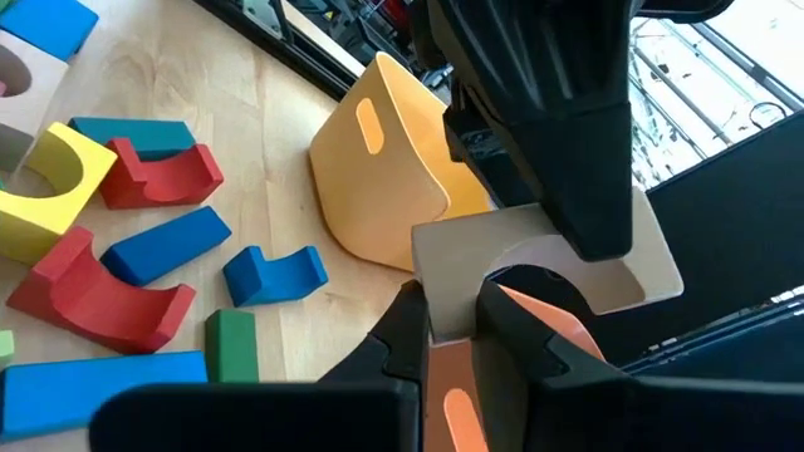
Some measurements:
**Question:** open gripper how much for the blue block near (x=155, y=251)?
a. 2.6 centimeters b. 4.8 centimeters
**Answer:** a

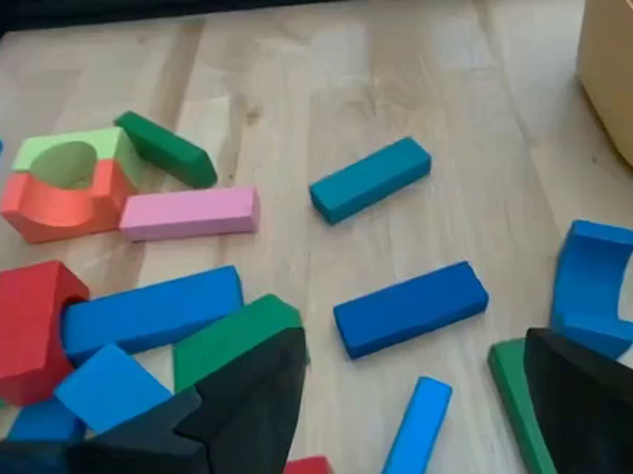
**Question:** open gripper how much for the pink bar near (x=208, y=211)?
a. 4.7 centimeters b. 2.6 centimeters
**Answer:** b

